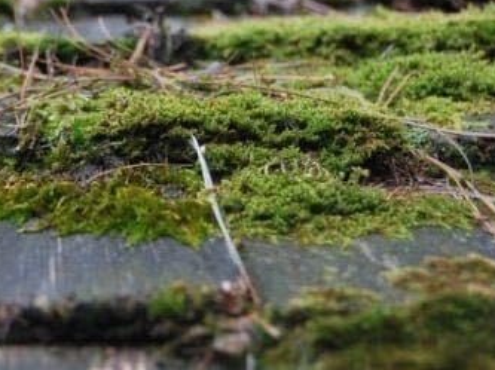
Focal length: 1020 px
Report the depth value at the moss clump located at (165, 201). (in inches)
16.9 in.
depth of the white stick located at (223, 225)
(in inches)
16.2 in.
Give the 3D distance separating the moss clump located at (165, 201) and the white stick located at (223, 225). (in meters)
0.029 m.
